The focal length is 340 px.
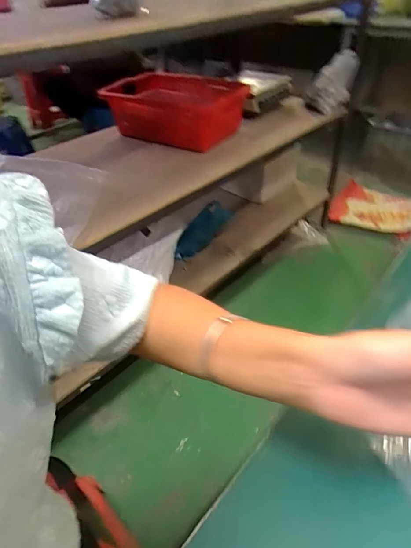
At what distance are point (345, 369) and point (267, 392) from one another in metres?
0.06

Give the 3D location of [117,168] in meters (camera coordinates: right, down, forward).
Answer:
(-0.348, -0.417, 1.362)

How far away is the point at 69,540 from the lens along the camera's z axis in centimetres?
34.5

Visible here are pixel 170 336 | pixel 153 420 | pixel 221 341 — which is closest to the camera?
pixel 221 341

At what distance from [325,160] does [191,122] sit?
1.66 meters

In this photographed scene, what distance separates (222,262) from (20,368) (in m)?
1.12

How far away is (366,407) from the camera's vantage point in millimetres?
216

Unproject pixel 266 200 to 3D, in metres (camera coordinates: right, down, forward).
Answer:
(0.290, -0.347, 1.627)

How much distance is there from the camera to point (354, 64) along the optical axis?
1.26 meters

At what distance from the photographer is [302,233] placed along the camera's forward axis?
5.444 feet

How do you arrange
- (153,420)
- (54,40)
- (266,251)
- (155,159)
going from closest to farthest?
1. (54,40)
2. (153,420)
3. (155,159)
4. (266,251)

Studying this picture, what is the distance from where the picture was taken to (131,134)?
1.28 meters

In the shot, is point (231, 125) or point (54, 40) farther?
point (231, 125)

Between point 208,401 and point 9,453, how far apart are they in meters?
0.90

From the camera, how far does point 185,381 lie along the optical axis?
3.788 ft

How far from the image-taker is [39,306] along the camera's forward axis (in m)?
0.23

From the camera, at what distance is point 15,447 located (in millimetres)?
259

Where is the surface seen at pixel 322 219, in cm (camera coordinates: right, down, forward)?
(60.6, -28.4, 178.4)

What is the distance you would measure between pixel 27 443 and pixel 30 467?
22mm

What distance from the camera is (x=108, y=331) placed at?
295 millimetres

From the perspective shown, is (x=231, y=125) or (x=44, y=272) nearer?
(x=44, y=272)

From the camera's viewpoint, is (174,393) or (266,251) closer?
(174,393)

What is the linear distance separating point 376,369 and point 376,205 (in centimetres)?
180.6
